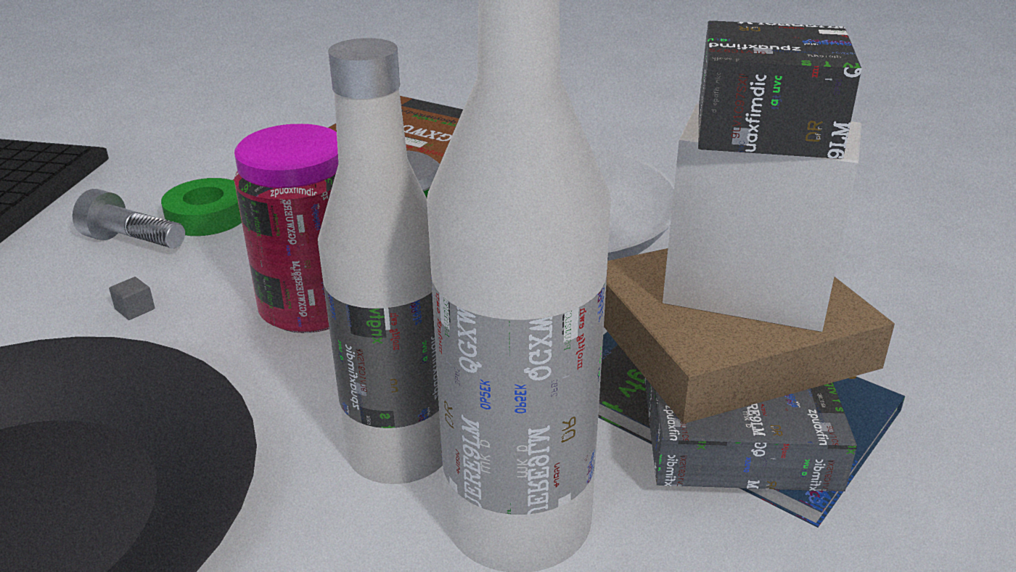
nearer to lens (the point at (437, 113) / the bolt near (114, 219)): The bolt near (114, 219)
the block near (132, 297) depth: 63cm
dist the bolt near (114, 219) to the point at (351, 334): 34cm
